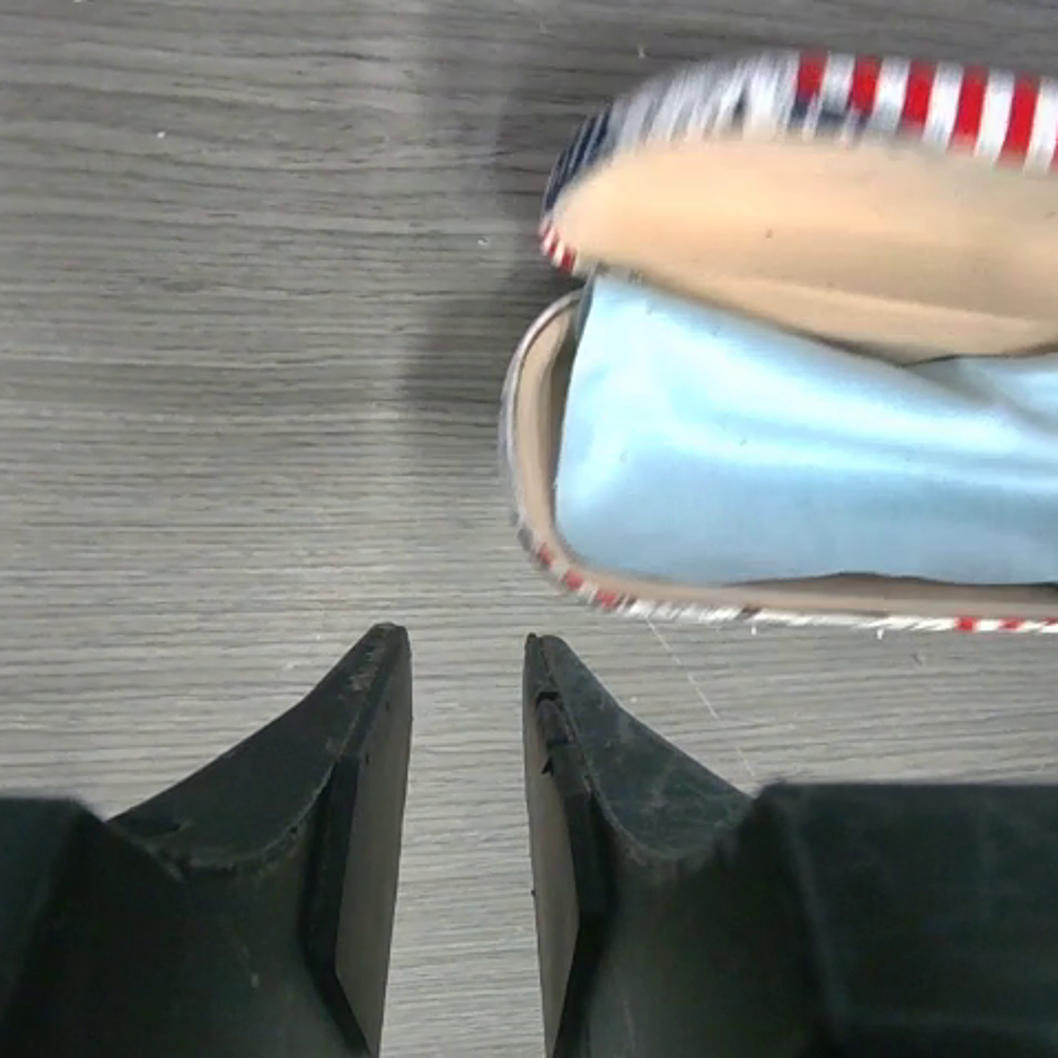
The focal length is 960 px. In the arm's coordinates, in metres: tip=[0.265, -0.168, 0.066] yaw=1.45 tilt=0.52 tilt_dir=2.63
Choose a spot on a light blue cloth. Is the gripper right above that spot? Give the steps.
Light blue cloth: at (772, 457)
Where the gripper would land: (410, 525)
Offset right in the picture ≈ 0.063 m
Offset up in the picture ≈ 0.020 m
Picture right, in the arm's axes = (cos(yaw), sin(yaw)) = (cos(1.45), sin(1.45)) = (0.121, 0.993)
Picture up, in the arm's axes = (-sin(yaw), cos(yaw)) = (-0.993, 0.121)
Move = offset right × picture right + offset up × picture up = 0.063 × (0.121, 0.993) + 0.020 × (-0.993, 0.121) = (-0.012, 0.065) m
Goal = tip + move = (0.265, -0.168) + (-0.012, 0.065) = (0.253, -0.103) m
Length of the move = √((-0.012)² + 0.065²) = 0.066 m
Lined up (within 0.02 m)? 0.066 ≥ 0.02, so no
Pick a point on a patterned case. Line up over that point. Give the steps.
Patterned case: at (1012, 120)
Where the gripper would land: (410, 525)
Offset right in the picture ≈ 0.071 m
Offset up in the picture ≈ 0.076 m
Picture right, in the arm's axes = (cos(yaw), sin(yaw)) = (cos(1.45), sin(1.45)) = (0.121, 0.993)
Picture up, in the arm's axes = (-sin(yaw), cos(yaw)) = (-0.993, 0.121)
Move = offset right × picture right + offset up × picture up = 0.071 × (0.121, 0.993) + 0.076 × (-0.993, 0.121) = (-0.067, 0.080) m
Goal = tip + move = (0.265, -0.168) + (-0.067, 0.080) = (0.198, -0.088) m
Length of the move = √((-0.067)² + 0.080²) = 0.104 m
Lined up to begin with (within 0.02 m)? 0.104 ≥ 0.02, so no
